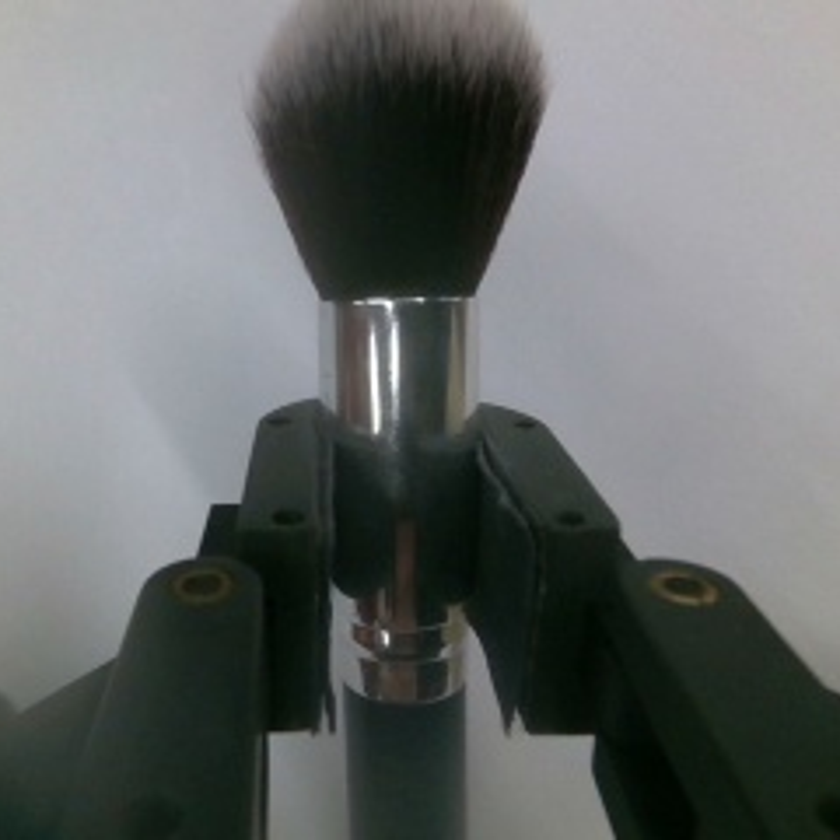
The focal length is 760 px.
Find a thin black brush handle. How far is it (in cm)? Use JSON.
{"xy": [407, 796], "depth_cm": 8.9}
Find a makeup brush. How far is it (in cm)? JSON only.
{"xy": [397, 106], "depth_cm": 7.6}
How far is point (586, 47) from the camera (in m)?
0.23
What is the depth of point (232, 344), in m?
0.18
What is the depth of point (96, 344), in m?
0.18
